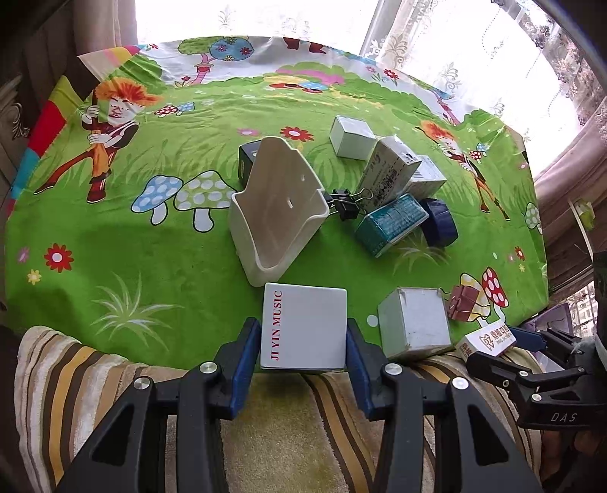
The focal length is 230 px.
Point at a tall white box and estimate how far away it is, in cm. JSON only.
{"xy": [304, 321], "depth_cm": 10.3}
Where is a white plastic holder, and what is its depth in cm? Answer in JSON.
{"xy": [281, 208], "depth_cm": 13.9}
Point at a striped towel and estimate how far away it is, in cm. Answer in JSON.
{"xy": [300, 434], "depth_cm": 8.8}
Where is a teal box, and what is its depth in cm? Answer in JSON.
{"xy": [393, 221], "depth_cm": 17.8}
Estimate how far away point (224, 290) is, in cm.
15.8
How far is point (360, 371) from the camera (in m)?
0.079
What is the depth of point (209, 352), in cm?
13.7
